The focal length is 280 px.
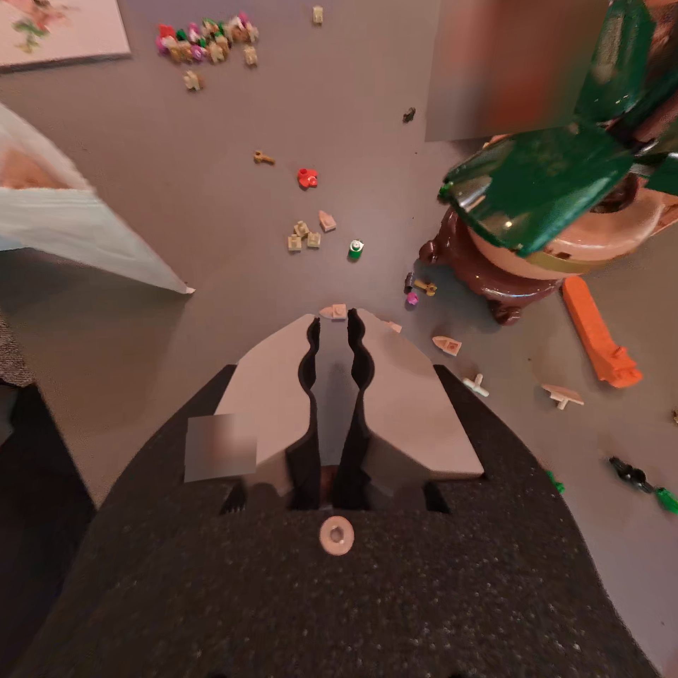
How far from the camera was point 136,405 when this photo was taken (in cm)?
14.7

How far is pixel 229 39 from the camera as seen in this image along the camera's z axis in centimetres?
23.0

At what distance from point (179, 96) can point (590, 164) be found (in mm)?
264

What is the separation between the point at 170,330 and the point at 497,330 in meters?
0.195

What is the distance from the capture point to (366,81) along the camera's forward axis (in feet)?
0.767

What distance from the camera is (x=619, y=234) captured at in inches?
4.51

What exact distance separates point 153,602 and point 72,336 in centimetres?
16.6

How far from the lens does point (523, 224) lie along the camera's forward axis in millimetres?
71

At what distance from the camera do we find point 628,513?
0.501ft

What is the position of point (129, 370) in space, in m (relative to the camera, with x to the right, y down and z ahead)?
(-0.111, 0.017, 0.151)

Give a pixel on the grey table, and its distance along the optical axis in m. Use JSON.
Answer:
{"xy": [227, 227], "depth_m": 0.182}

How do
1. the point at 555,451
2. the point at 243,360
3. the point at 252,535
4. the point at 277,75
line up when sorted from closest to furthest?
the point at 252,535 < the point at 243,360 < the point at 555,451 < the point at 277,75

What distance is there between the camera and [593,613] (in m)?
0.044

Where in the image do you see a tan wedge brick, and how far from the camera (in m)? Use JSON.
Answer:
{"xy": [334, 311], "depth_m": 0.170}

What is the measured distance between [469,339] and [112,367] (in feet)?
0.664

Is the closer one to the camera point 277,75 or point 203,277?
point 203,277

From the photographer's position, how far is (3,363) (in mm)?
797

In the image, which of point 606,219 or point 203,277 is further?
point 203,277

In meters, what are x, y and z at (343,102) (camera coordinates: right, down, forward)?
(0.003, -0.187, 0.225)
